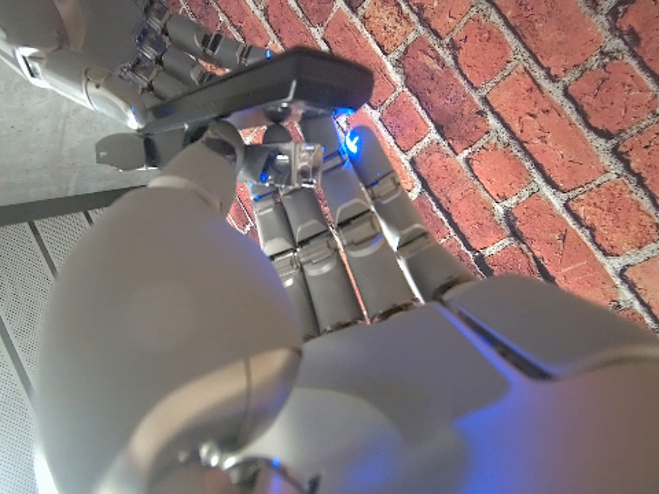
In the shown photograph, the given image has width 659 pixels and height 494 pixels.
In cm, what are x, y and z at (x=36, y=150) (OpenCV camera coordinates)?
(-99.9, -30.5, 91.7)

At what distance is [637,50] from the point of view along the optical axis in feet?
1.42

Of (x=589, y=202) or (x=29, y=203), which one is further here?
(x=29, y=203)

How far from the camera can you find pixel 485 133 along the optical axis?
51.9 centimetres

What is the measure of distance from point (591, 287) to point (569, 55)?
11.71 inches

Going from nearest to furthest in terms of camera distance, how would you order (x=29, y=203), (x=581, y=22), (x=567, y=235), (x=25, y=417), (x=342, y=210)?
(x=342, y=210)
(x=581, y=22)
(x=567, y=235)
(x=25, y=417)
(x=29, y=203)

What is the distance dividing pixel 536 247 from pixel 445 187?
0.16 m

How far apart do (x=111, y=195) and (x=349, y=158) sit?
61.85 inches

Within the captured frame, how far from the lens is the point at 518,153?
0.51 m

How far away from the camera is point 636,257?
0.48 meters

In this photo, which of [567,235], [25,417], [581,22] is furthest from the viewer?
[25,417]

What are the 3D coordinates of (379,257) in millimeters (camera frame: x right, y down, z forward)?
(18, 4, 119)

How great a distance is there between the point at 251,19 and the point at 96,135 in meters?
0.79

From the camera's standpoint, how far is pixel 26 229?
101.3cm

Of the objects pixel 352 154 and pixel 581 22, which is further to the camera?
pixel 581 22

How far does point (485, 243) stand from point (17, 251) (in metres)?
1.45

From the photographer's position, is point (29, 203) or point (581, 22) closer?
point (581, 22)

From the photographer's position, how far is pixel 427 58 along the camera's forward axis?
20.97 inches

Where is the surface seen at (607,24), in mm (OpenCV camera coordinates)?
(334, -250, 437)

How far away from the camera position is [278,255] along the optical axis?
0.14 metres

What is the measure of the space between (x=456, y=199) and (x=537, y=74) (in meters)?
0.18

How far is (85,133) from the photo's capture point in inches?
39.24

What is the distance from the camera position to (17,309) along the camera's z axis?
893 millimetres
